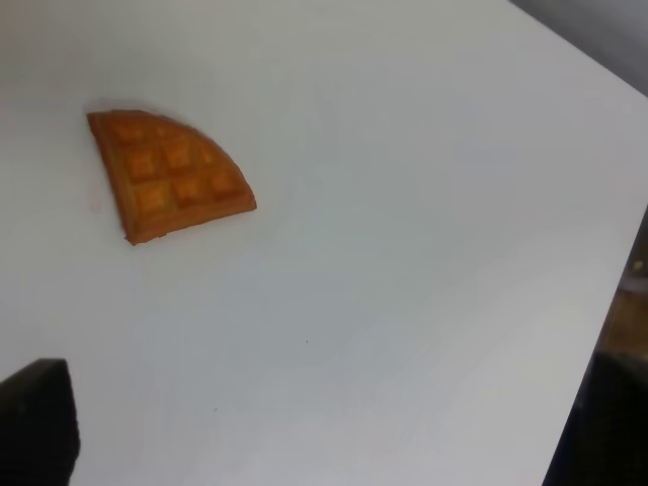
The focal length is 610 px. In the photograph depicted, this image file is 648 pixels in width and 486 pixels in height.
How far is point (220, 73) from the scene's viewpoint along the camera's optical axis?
43.4cm

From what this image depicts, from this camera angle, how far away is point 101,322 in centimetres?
39.2

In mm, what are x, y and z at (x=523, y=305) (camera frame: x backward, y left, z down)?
(-481, -159, 46)

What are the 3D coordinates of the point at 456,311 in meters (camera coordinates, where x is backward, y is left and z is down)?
(-0.464, -0.102, 0.049)

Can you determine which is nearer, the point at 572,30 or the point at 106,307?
the point at 106,307

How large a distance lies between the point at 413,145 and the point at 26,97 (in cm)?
27.1

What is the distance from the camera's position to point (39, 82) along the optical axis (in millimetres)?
399

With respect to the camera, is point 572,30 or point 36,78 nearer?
point 36,78

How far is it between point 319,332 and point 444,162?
0.545 ft

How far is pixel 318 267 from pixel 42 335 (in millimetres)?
184

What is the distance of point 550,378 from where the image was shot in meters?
0.480

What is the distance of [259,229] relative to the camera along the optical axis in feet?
1.405

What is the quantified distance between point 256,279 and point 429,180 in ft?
0.512

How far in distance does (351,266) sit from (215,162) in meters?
0.125

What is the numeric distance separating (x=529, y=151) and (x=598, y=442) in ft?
1.384

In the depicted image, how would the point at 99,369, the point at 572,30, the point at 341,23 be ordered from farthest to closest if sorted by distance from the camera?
the point at 572,30
the point at 341,23
the point at 99,369

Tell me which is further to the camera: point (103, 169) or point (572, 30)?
point (572, 30)

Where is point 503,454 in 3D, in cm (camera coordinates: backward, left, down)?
(-46.2, -13.7, 15.5)

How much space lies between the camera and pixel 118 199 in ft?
1.265

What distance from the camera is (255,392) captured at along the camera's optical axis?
0.414 meters

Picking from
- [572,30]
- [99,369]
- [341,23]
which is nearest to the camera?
[99,369]

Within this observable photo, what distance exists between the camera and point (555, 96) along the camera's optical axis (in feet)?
1.686

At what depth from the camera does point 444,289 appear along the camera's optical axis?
46.4 centimetres
